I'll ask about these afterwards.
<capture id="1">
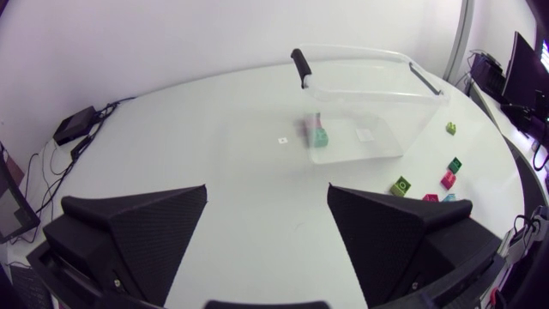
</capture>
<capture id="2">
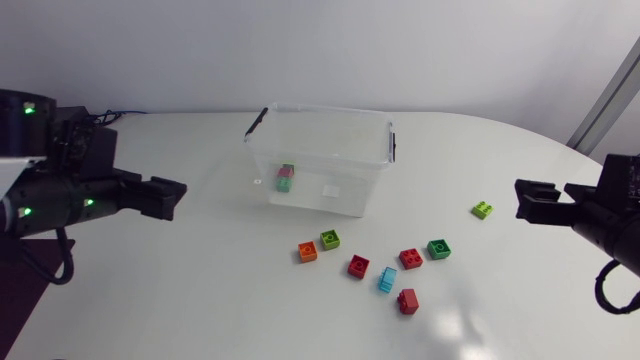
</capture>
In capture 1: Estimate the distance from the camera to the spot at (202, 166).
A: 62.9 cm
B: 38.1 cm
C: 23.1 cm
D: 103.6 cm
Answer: B
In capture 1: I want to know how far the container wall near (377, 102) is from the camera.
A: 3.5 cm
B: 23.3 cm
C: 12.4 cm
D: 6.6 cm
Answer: B
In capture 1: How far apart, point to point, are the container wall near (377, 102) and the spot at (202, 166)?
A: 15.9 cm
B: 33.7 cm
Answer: B
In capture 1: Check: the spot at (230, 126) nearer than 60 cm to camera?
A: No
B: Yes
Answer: B
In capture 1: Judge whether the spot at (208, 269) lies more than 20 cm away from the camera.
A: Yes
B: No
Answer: A
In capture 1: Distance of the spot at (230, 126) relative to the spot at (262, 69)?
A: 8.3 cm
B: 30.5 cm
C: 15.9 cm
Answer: B
